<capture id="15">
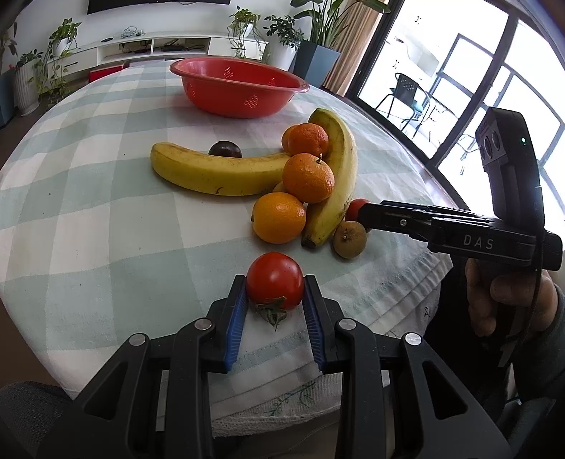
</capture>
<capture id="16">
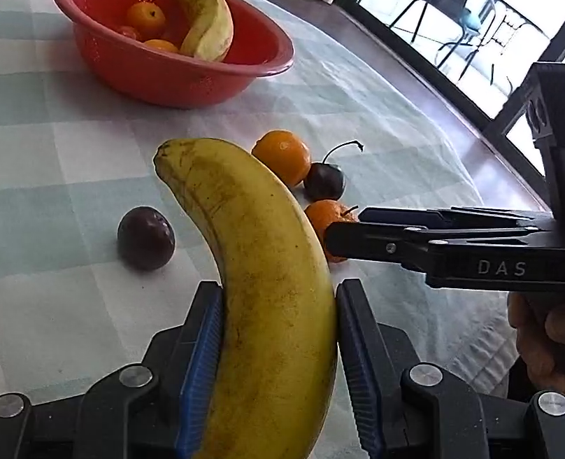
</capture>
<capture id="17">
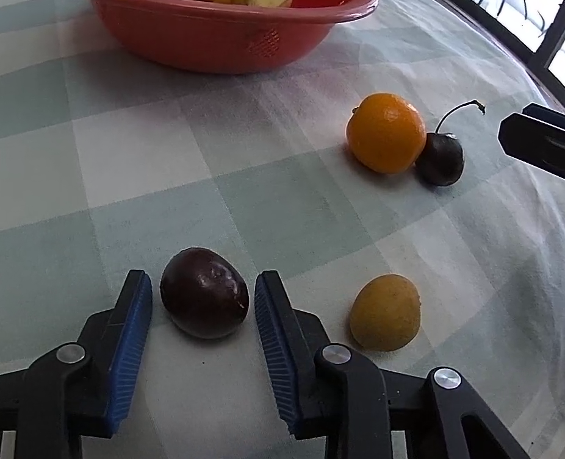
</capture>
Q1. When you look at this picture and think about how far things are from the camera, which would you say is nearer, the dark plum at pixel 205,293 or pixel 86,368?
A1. pixel 86,368

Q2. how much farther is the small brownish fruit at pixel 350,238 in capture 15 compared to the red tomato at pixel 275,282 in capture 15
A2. 2.3 in

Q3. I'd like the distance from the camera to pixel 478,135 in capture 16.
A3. 84.6 in

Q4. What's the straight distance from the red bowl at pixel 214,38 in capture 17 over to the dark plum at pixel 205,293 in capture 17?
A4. 4.5 in

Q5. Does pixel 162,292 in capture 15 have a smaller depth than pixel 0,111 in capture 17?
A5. yes

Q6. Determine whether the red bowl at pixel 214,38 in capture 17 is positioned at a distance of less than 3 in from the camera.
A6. no

